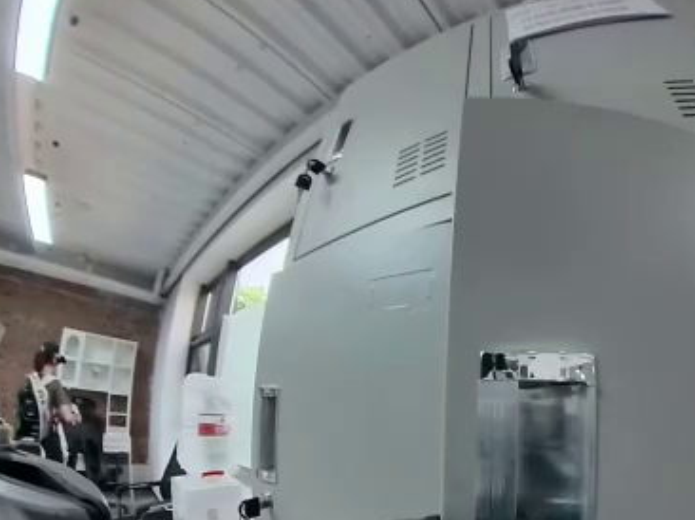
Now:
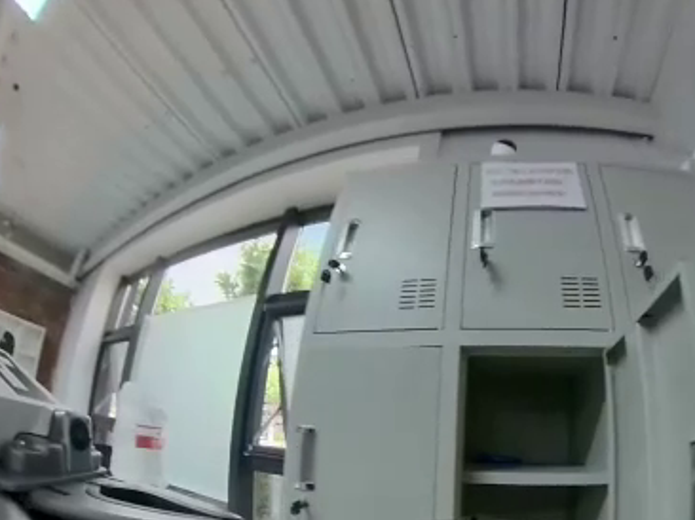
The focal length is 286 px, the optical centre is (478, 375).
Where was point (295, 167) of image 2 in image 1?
hidden
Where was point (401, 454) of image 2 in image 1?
[389, 424]
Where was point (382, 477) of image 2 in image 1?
[361, 466]
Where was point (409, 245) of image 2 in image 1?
[411, 113]
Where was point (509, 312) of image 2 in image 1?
[579, 138]
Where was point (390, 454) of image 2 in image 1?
[371, 424]
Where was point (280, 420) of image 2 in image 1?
hidden
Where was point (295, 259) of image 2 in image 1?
hidden
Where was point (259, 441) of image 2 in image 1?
hidden
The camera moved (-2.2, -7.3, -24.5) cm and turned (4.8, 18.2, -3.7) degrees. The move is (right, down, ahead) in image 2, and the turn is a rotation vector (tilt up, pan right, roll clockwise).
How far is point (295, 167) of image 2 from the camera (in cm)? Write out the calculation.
Match in image 1: hidden, so can't triangulate
Estimated depth ≈ 125.7 cm
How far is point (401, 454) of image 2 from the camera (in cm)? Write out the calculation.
Match in image 1: (389, 424)
Lens distortion: small
With the camera's turn undone = (389, 424) rotated by (-4.8, -18.2, 3.7) degrees = (266, 450)
Shift in x = 266 − 401 = -135 px
Pixels from centre = 266 − 478 = -212 px
Depth = (focal length × move right − pixels from centre × move ahead) ÷ shift = (286 × (-2.2) − (-212) × (-24.5)) ÷ (-135) = (-629.2 − 5194) ÷ (-135) = -5823.2 ÷ (-135) = 43.1 cm
